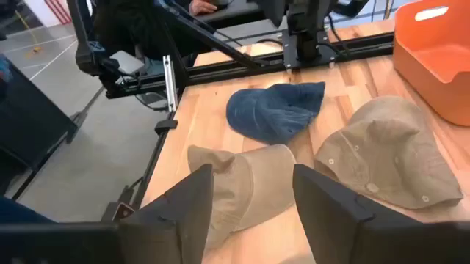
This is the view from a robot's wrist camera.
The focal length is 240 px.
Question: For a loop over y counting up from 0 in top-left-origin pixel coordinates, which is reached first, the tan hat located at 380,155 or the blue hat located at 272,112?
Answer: The blue hat

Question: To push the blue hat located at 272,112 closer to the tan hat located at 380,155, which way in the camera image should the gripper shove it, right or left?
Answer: Right

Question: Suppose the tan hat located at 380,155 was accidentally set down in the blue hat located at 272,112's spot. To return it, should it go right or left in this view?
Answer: Right

